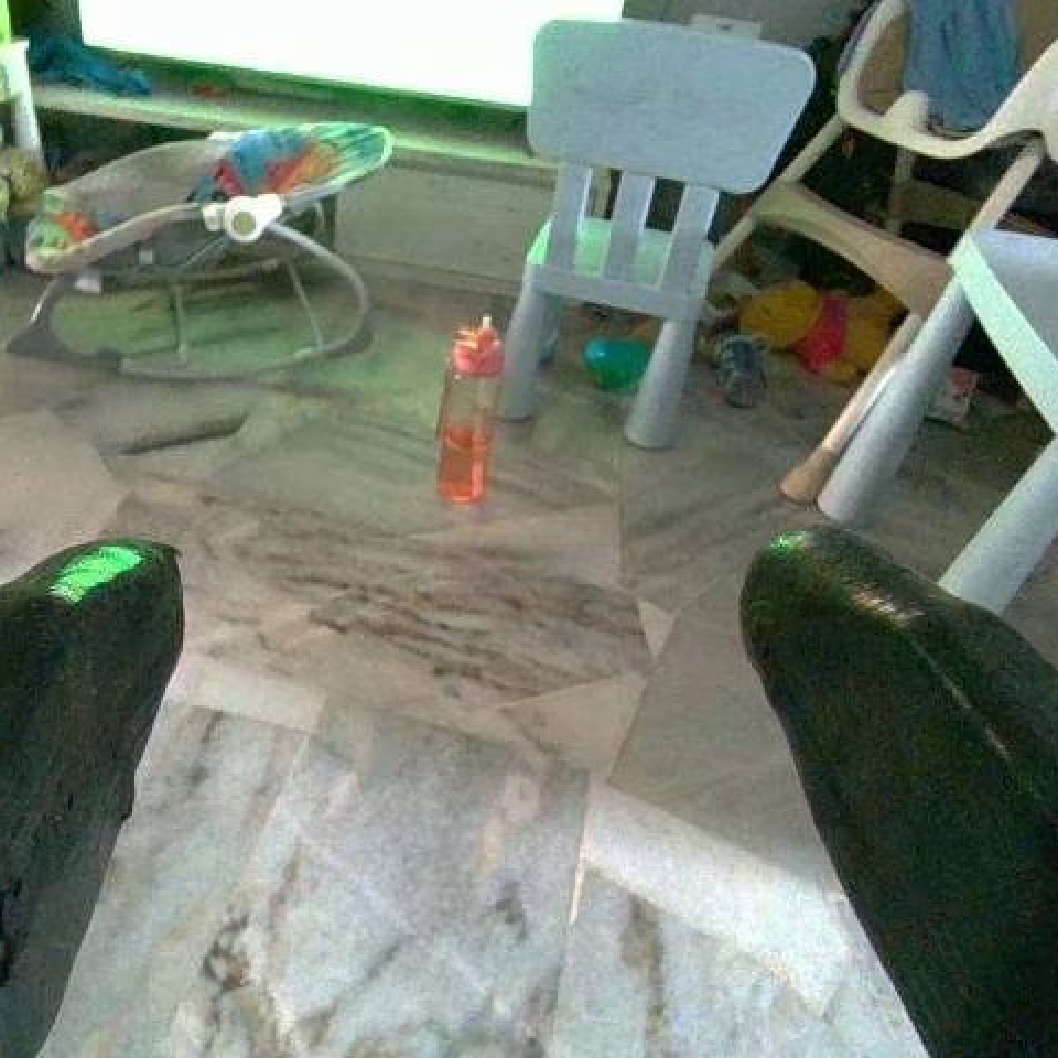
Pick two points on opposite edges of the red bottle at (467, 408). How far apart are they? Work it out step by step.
Physical span ≈ 8.2 cm
Edges: (441, 404), (497, 413)
Apparent span = √((497 - 441)² + (413 - 404)²) = 57 px
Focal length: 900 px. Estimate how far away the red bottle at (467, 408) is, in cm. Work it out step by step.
Depth = focal length · physical span / apparent span = 900 · 8.2 / 57 = 129.5 cm
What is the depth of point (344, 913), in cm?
84.3
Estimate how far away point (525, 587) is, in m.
1.209
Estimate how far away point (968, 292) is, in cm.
112.4
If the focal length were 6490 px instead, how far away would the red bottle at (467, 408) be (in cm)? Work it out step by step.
Depth = focal length · physical span / apparent span = 6490 · 8.2 / 57 = 933.6 cm
